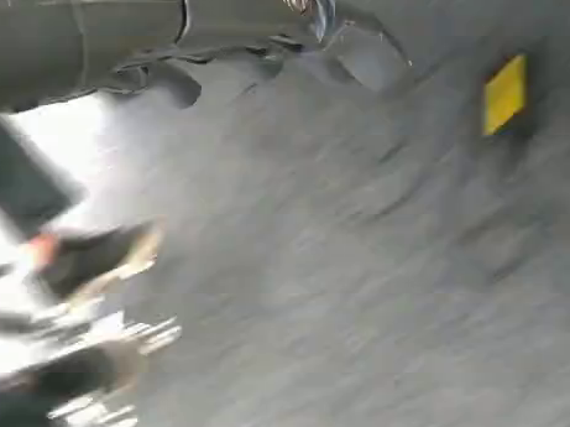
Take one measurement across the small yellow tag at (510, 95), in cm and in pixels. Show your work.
Physical span ≈ 5.2 cm
Edge pixels: (485, 95), (526, 95)
Span in pixels = 526 − 485 = 41 px
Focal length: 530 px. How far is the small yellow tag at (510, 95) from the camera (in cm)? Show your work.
Distance from the camera = focal length × physical span ÷ span in pixels = 530 × 5.2 ÷ 41 = 67.2 cm
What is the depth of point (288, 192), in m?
0.953
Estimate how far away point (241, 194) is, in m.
1.053
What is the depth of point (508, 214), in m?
0.645
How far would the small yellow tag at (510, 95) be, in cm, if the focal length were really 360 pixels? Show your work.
Distance from the camera = focal length × physical span ÷ span in pixels = 360 × 5.2 ÷ 41 = 45.7 cm
